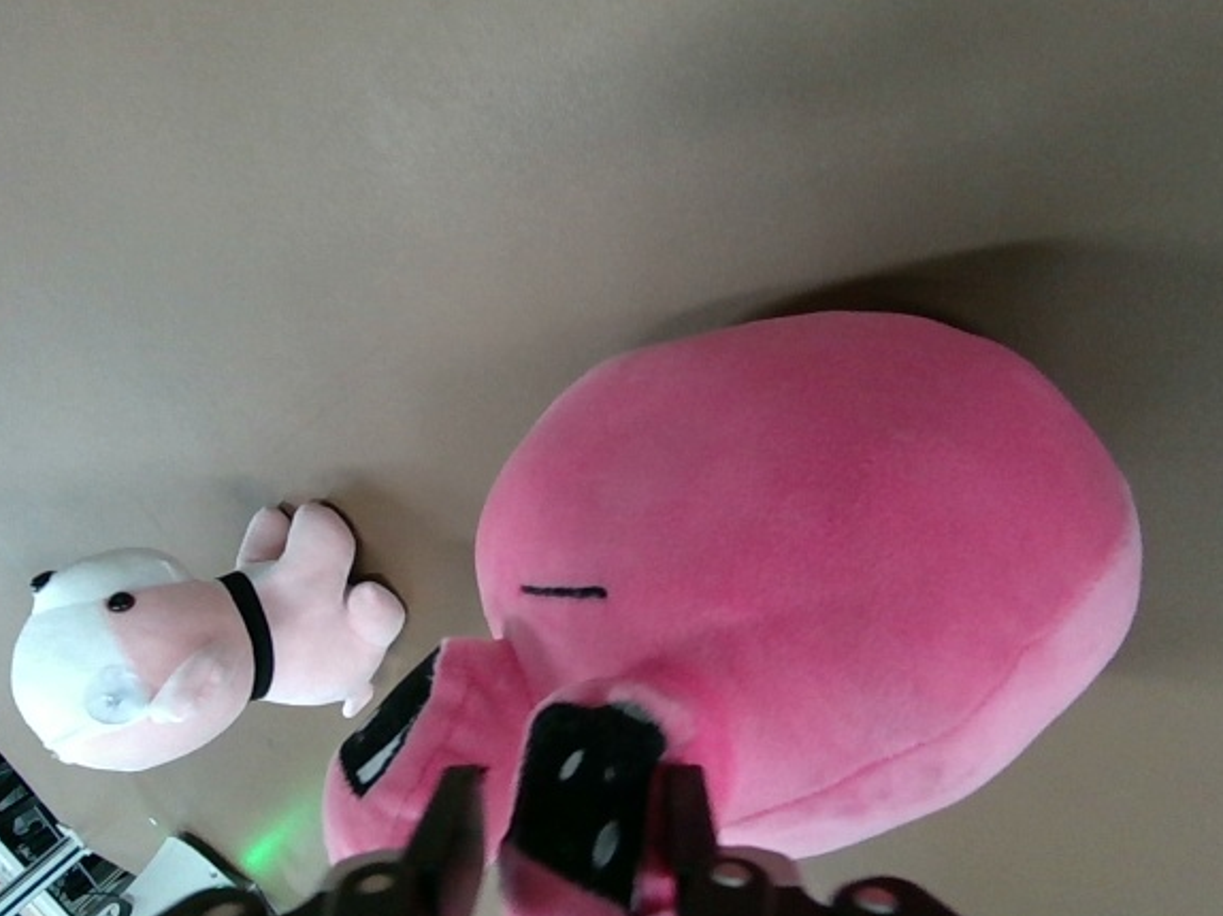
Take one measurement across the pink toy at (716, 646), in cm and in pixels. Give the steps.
Real span ≈ 12.6 cm
Edges: (519, 448), (895, 825)
Apparent span = √((895 - 519)² + (825 - 448)²) = 532 px
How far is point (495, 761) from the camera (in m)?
0.176
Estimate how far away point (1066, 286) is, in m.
0.233
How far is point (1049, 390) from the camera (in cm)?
20.7
